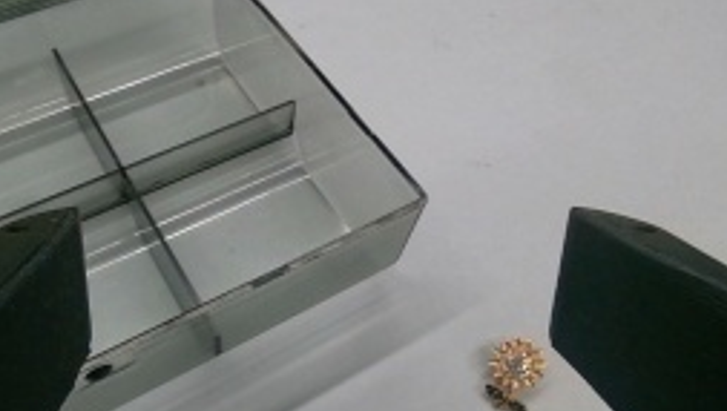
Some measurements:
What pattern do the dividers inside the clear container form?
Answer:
The dividers cross each other to form a grid.
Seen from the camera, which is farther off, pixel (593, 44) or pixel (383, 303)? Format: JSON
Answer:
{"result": "pixel (593, 44)"}
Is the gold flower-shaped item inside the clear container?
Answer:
No, it is lying on the pale surface outside the container.
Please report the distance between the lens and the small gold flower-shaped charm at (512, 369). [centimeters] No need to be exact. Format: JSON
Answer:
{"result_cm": 18}
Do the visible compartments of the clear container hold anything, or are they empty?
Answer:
They are empty
